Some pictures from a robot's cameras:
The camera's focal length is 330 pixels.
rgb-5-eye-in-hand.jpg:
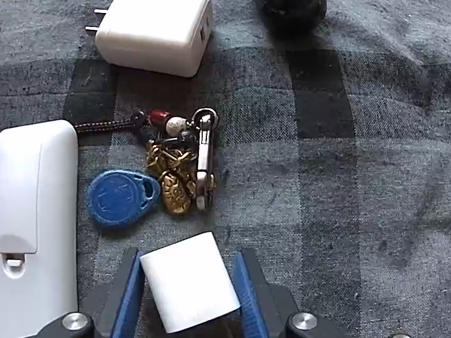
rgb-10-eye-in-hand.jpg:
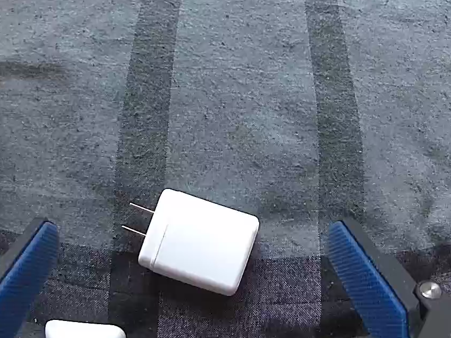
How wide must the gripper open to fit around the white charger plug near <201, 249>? 49 millimetres.
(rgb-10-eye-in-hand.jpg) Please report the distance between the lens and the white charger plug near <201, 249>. 146 millimetres.
